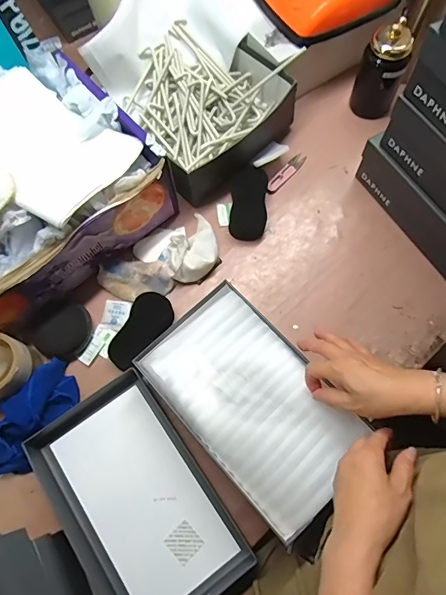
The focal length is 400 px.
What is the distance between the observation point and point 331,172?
2.401 ft

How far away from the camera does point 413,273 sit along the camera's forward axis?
0.657 metres

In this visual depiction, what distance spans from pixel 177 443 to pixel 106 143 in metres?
0.457

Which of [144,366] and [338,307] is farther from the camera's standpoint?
[338,307]

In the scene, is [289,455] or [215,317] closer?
[289,455]

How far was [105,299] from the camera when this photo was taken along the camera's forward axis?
0.674 meters

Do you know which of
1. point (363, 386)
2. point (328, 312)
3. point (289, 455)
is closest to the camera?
point (363, 386)

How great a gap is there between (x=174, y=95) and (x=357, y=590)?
0.758 meters

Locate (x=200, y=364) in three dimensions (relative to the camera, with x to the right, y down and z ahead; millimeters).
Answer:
(-30, 90, 536)

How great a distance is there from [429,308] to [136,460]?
1.661 ft

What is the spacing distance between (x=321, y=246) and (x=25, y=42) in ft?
1.857

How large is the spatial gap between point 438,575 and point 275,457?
0.273 metres

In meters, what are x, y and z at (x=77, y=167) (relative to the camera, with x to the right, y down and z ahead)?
(-0.204, -0.182, 0.559)

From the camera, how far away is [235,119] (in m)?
0.717

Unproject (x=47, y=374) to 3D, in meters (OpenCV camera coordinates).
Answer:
(-0.265, 0.117, 0.601)

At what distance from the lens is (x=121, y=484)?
22.25 inches

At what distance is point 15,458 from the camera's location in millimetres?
565

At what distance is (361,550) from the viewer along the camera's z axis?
0.357 m

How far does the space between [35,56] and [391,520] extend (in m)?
0.781

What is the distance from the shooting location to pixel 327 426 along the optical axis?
507 mm

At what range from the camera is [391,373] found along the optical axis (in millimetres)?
427

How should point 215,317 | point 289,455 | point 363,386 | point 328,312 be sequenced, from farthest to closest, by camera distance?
point 328,312, point 215,317, point 289,455, point 363,386
